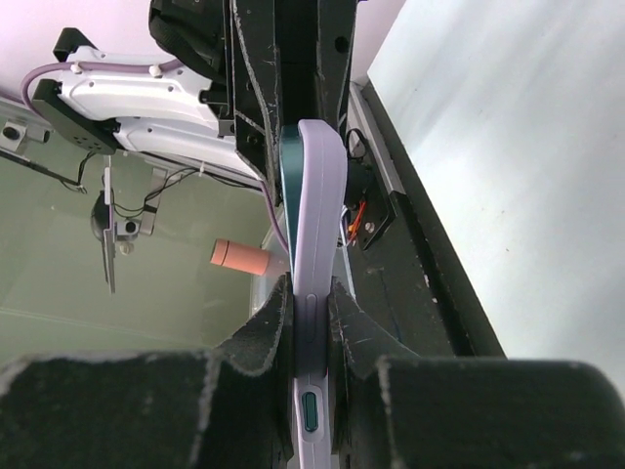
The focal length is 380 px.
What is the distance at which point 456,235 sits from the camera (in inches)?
14.15

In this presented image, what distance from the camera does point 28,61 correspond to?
71.7 cm

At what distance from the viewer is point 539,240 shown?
276 mm

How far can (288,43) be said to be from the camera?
0.203 meters

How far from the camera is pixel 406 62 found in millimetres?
560

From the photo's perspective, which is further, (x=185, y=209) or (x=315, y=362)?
(x=185, y=209)

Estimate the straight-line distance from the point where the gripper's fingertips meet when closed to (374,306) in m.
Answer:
0.312

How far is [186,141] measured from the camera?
46.8cm

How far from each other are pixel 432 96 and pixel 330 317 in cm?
43.3

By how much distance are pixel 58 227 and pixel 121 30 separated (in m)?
0.566

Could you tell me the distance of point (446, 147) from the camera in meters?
0.413

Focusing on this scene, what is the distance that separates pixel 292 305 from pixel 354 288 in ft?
1.309

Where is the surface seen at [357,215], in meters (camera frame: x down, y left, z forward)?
(-0.030, -0.058, 0.539)

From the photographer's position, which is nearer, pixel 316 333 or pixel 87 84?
pixel 316 333

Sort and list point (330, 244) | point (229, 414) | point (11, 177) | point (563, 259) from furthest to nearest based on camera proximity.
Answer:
point (11, 177) > point (563, 259) > point (330, 244) > point (229, 414)

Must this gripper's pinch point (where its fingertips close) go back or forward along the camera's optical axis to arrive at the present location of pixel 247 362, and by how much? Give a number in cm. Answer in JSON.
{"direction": "back", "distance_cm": 8.2}

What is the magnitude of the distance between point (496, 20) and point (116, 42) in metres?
0.646

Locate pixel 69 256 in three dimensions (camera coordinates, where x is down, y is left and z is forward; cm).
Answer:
(5.2, 65.4, 100.1)

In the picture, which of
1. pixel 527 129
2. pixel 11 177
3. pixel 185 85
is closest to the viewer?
pixel 527 129

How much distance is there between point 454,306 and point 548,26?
25.5 cm

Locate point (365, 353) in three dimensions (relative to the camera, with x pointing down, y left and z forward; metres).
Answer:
(0.023, -0.009, 0.074)

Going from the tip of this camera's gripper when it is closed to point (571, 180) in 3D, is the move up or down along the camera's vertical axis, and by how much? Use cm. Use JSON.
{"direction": "up", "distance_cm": 5.7}

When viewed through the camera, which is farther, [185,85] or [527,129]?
[185,85]

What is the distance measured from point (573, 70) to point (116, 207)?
92.1cm

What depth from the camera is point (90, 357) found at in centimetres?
3.4

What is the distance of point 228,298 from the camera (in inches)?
43.93

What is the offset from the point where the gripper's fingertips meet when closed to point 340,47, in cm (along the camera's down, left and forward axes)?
(-11.3, -1.3, 4.3)
